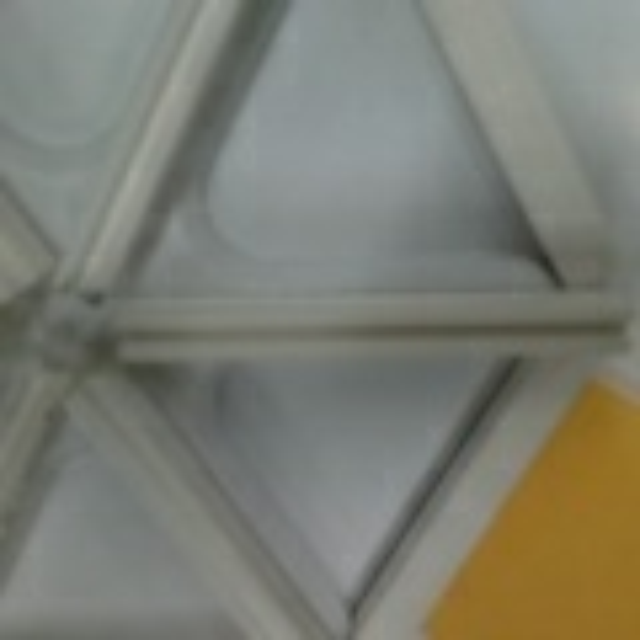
What distance is the spot at pixel (x=376, y=461) from the camera at? No need to be exact. Answer in a sentence.
The spot at pixel (x=376, y=461) appears at a camera distance of 0.16 m.
Where along the depth axis is the spot at pixel (x=104, y=621), counting from the camera? No need to be exact. Answer in a sentence.
The camera sees the spot at pixel (x=104, y=621) at a depth of 0.17 m.
Camera-to-spot at pixel (x=568, y=34) range? No need to be exact. Answer in a sentence.
The spot at pixel (x=568, y=34) appears at a camera distance of 0.13 m.
What's the range from the camera to the spot at pixel (x=88, y=114)? No need to be exact. Answer in a sentence.
The camera sees the spot at pixel (x=88, y=114) at a depth of 0.13 m.
Determine whether the spot at pixel (x=482, y=258) is located at a distance greater than 0.29 m from the camera.
no
What's the z-distance of the spot at pixel (x=514, y=344) from the camera? No need to be exact. Answer in a sentence.
Looking through the camera, the spot at pixel (x=514, y=344) is about 0.13 m away.
